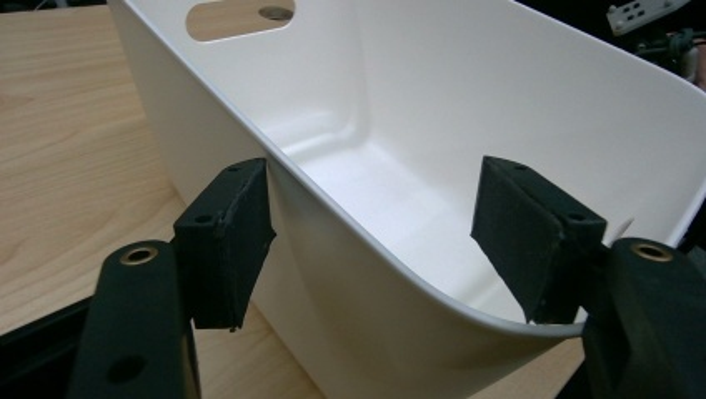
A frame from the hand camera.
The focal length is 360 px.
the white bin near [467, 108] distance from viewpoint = 26.8 centimeters
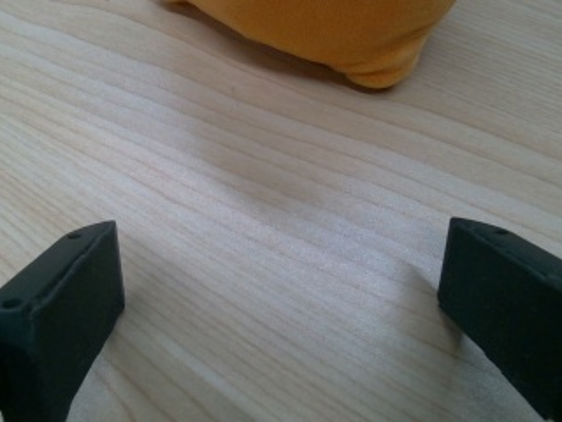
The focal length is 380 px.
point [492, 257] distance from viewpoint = 7.5 centimeters
